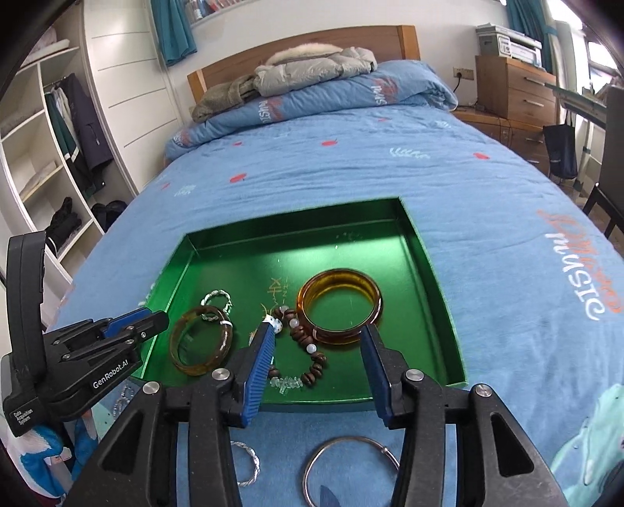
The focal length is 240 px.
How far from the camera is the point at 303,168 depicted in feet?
1.537

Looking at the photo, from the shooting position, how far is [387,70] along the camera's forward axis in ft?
2.819

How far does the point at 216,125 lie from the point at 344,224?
3.674 ft

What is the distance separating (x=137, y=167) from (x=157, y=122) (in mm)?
406

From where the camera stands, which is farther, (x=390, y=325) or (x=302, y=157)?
(x=302, y=157)

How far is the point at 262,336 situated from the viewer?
10.7cm

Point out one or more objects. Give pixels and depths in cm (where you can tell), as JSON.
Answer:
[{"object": "green tray", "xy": [429, 273], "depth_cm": 18.8}, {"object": "bead bracelet", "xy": [304, 351]}]

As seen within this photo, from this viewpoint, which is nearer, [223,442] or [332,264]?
[223,442]

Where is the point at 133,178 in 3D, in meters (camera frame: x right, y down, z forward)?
(-1.106, -0.524, 1.060)

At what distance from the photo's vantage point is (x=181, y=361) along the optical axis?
19.8 centimetres

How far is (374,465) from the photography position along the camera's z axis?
11.6 centimetres

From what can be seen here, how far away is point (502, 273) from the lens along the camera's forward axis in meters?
0.199

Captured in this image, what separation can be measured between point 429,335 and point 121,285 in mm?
465

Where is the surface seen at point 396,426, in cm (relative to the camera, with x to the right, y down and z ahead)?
(2.5, 5.2, 6.2)

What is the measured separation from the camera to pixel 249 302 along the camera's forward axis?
0.240 m

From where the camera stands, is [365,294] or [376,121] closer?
[365,294]

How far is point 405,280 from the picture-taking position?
220mm

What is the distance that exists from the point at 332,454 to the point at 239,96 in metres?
1.310
